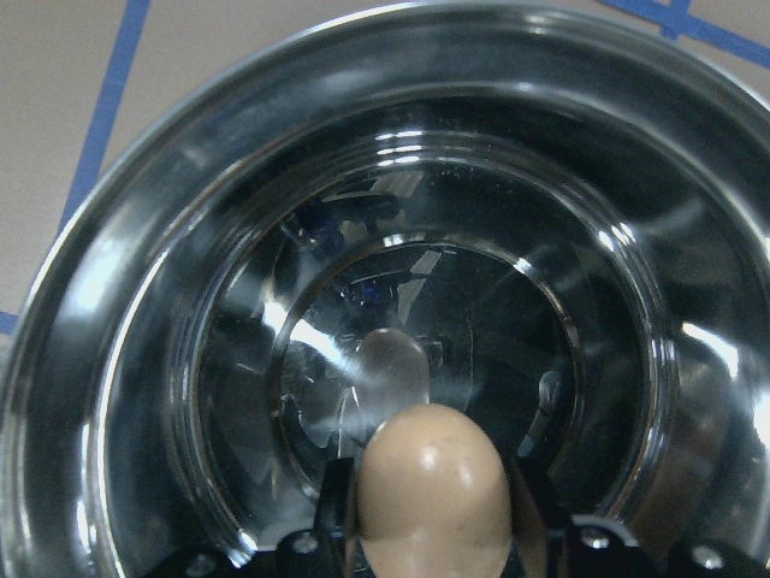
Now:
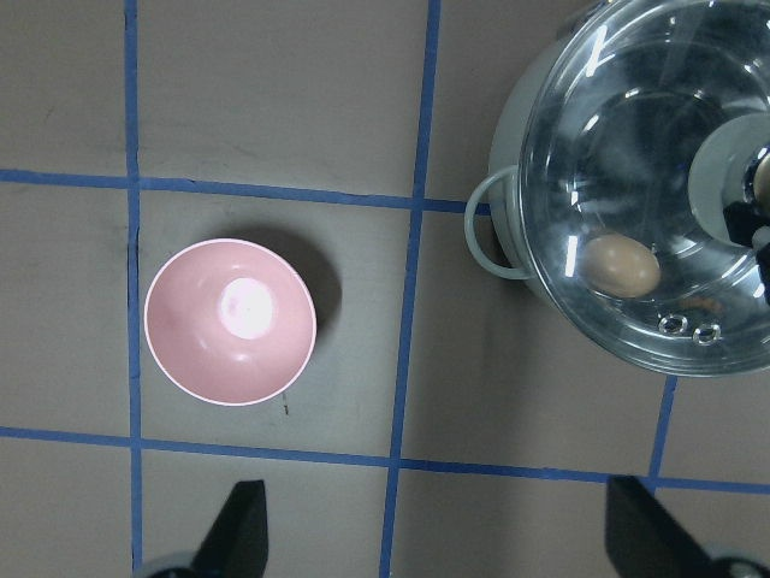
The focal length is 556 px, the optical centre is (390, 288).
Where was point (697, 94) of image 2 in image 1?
[519, 265]
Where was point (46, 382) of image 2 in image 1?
out of view
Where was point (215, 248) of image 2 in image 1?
out of view
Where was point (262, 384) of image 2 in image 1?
out of view
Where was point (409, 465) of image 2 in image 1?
out of view
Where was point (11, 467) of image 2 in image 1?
out of view
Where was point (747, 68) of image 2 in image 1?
[607, 242]
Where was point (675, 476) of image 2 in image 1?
out of view
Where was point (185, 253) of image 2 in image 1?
out of view
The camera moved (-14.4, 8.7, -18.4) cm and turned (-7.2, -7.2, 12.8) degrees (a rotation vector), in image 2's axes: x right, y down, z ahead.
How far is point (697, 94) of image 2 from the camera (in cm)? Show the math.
In image 1: (519, 265)
Lens distortion: small
With the camera's turn undone = (519, 265) rotated by (7.2, 7.2, -12.8) degrees = (581, 155)
Parallax in x = 581 - 697 = -116 px
Pixels from centre = 581 - 390 = 191 px
Depth = (focal length * move right - pixels from centre * move ahead) / parallax = (556 * (-14.4) - 191 * (-18.4)) / (-116) = (-8006.4 - (-3514.4)) / (-116) = -4492 / (-116) = 38.7 cm
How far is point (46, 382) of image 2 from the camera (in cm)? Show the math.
In image 1: out of view, so can't triangulate
Estimated depth ~ 50.2 cm
